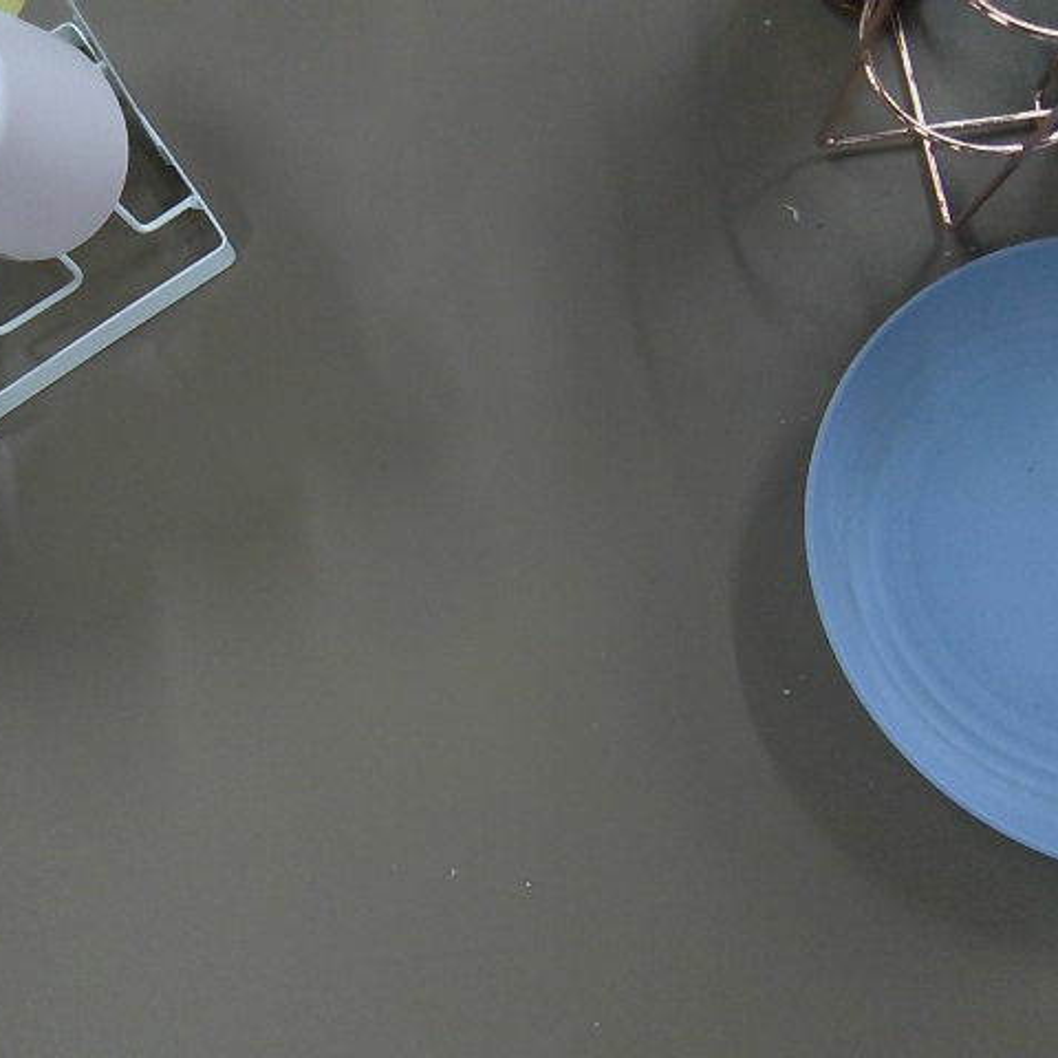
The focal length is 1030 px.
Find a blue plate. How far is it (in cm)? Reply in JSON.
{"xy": [970, 457], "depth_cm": 38.4}
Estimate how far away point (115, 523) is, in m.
0.41
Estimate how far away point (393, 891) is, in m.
0.37
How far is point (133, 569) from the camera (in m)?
0.40
